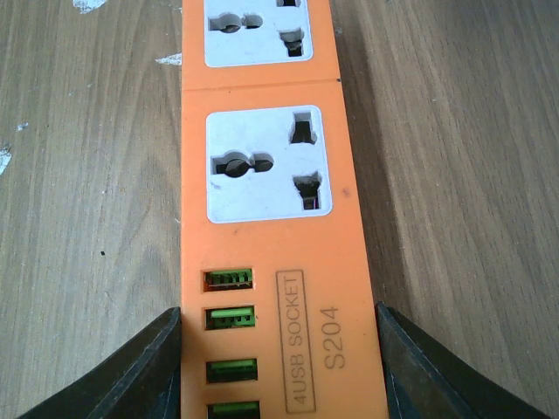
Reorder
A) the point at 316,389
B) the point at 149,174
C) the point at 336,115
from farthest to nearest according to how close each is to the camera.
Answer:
the point at 149,174 → the point at 336,115 → the point at 316,389

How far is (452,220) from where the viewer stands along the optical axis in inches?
4.79

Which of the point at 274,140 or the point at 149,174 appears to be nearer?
the point at 274,140

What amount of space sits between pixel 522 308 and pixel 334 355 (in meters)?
0.075

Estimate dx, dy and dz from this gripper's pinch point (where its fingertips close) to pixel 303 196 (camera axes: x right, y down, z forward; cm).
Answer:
(0.6, -3.7, 0.3)

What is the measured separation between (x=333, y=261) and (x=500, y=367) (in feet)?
0.232

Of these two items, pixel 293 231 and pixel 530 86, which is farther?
pixel 530 86

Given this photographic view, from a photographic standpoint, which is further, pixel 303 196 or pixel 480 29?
pixel 480 29

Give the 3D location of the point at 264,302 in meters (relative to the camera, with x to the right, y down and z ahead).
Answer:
(-0.004, 0.023, 0.085)

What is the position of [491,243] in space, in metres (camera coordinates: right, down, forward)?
(0.074, 0.011, 0.119)

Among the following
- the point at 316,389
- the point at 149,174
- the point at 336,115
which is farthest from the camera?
the point at 149,174

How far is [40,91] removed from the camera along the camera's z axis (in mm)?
142

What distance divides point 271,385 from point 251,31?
0.102m

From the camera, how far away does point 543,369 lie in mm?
108

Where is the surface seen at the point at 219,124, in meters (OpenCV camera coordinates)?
(-0.018, -0.025, 0.099)

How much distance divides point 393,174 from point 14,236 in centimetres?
14.2

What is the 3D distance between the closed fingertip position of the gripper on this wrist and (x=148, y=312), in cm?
5.0

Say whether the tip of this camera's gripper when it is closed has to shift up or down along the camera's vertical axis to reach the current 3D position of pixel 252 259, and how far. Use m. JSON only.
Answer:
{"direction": "up", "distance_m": 0.020}

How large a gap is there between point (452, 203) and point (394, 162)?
0.026 m

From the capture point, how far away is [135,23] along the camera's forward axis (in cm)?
15.0

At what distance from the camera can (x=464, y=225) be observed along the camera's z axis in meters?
0.121

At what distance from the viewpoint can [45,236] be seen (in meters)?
0.125

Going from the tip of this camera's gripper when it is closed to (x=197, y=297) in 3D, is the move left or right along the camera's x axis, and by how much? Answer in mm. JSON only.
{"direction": "left", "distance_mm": 21}

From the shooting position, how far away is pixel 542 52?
5.48 inches

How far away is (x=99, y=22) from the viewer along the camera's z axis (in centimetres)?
15.1

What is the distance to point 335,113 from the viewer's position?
10.0cm

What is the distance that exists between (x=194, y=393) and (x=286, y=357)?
2.3cm
